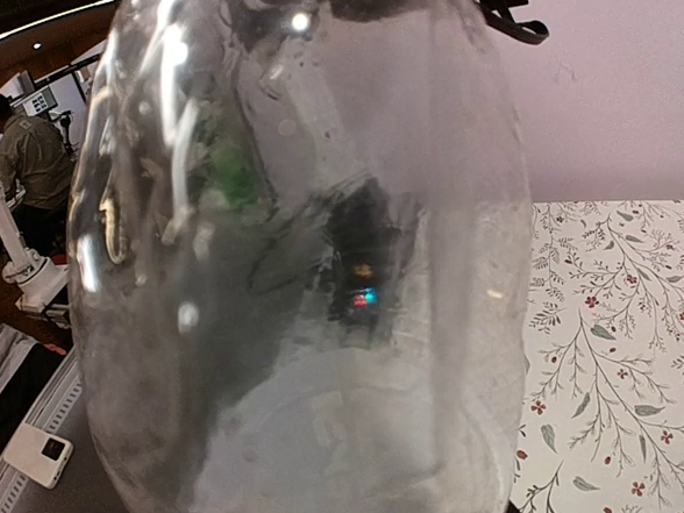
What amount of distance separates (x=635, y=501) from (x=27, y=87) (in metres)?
3.704

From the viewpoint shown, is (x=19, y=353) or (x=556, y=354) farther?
(x=19, y=353)

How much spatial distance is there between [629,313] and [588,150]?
31.1 centimetres

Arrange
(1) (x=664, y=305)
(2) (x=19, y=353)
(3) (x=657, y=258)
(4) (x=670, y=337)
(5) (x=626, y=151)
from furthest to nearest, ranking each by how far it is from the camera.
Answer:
(2) (x=19, y=353) → (5) (x=626, y=151) → (3) (x=657, y=258) → (1) (x=664, y=305) → (4) (x=670, y=337)

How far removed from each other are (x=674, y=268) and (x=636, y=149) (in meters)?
0.236

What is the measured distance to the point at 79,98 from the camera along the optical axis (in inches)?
109.03

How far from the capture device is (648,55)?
16.97 inches

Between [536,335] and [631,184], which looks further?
[631,184]

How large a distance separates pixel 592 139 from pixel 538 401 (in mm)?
454

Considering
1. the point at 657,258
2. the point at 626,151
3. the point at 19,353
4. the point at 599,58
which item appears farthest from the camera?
the point at 19,353

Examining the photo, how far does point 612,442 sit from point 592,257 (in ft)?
0.899

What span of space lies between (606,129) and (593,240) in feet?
0.657

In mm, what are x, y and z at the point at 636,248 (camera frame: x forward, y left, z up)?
(459, -421, 13)

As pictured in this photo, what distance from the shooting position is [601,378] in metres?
0.338

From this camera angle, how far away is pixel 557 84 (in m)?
0.518

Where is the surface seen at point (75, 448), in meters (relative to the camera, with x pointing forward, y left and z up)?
(0.430, 0.381, -0.271)

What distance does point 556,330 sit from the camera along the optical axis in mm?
403

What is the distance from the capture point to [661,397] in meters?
0.293

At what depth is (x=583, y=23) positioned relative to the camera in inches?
17.50

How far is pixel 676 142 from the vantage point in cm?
49.1

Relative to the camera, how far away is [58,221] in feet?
7.826

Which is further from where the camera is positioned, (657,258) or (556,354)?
(657,258)

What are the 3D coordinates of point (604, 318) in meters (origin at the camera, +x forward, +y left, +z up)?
(0.394, -0.309, -0.072)
